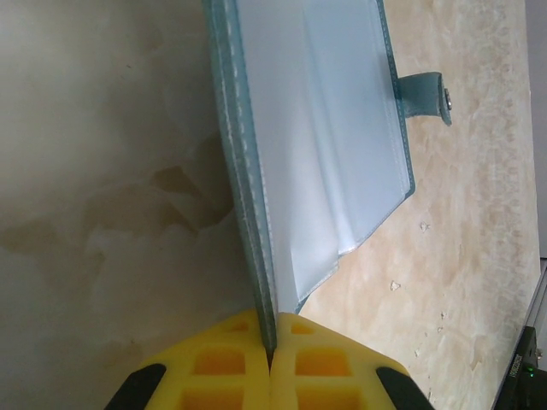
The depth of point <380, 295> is 0.175 m.
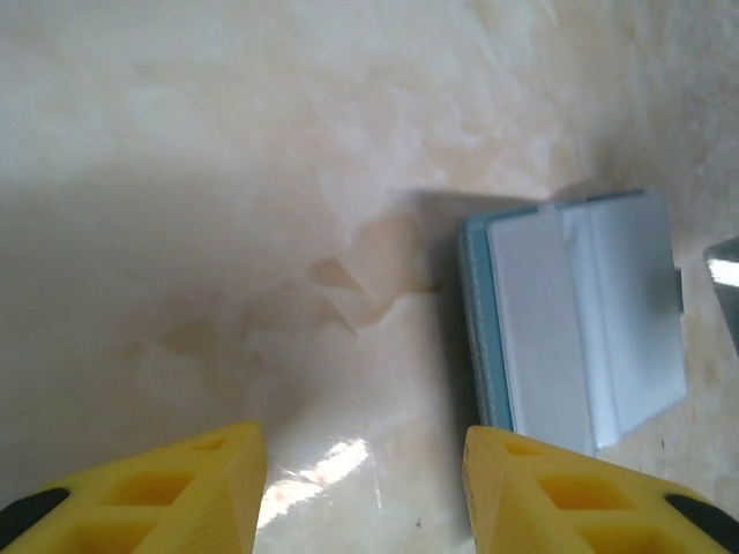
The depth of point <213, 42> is 0.098 m.
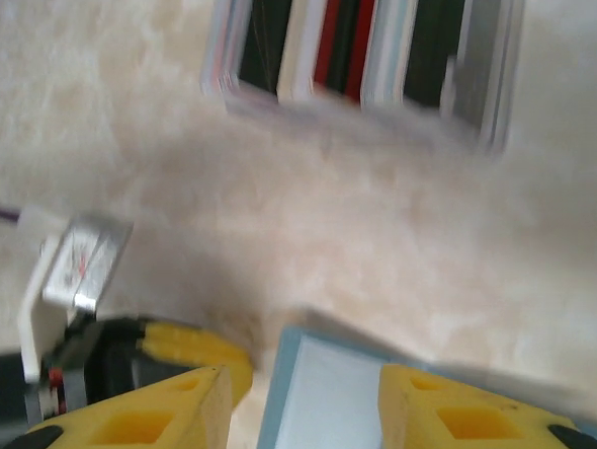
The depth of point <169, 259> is 0.290 m.
